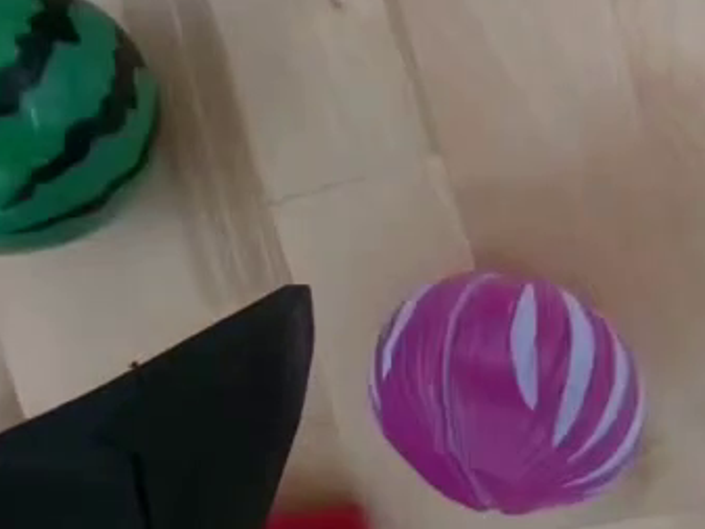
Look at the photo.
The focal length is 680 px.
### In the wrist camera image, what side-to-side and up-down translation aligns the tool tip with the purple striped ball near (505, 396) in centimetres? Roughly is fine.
Left 0cm / down 2cm

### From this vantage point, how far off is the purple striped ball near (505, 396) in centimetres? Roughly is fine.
12cm

